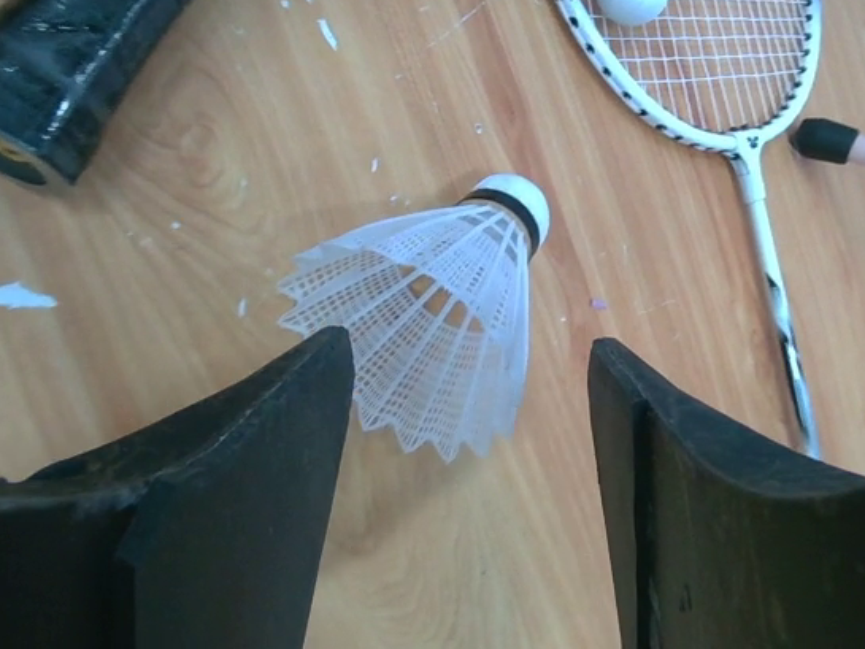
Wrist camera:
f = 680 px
**Distance from the jaw tips to the white-framed racket at (710, 70) along the approach axis? Tell me briefly.**
Approximately 166mm.

**Quick check: fingertips to the shuttlecock at (419, 327), along the approach axis, how far? Tell me briefly.**
Close to 26mm.

**Tell me the sideways offset of the racket handle at (18, 97) relative to the end effector. Tell me briefly.**
Best guess: 81mm left.

**Tell me whether the white-framed racket at (710, 70) is left or right of the end effector. Tell me briefly.**
The white-framed racket at (710, 70)? right.

